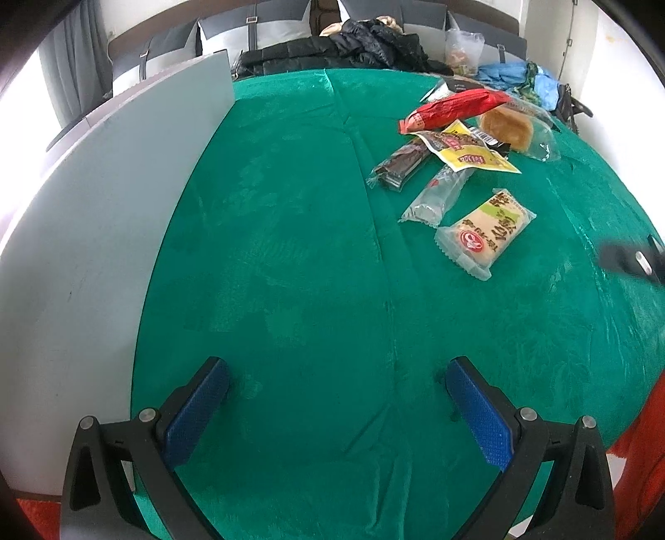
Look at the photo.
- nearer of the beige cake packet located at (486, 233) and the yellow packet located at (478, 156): beige cake packet
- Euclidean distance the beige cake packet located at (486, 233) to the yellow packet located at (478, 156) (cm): 8
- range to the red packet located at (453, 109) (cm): 20
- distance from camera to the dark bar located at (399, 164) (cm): 17
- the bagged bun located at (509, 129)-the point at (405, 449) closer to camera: point at (405, 449)
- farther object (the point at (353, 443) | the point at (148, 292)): point at (148, 292)
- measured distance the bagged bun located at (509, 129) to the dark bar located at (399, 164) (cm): 19
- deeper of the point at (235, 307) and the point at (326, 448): point at (235, 307)
